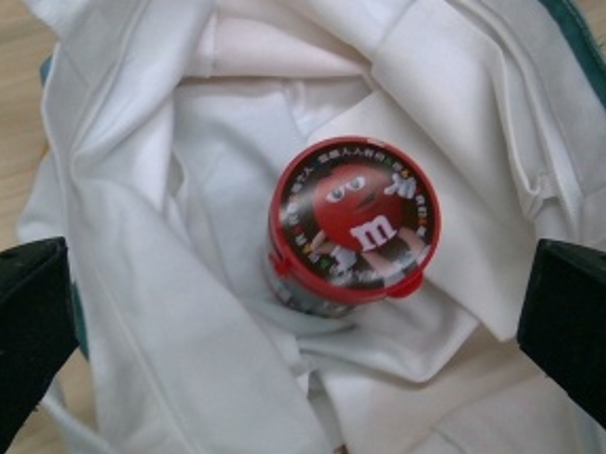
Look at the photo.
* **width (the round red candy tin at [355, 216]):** 6.5 cm
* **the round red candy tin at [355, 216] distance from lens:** 17.0 cm
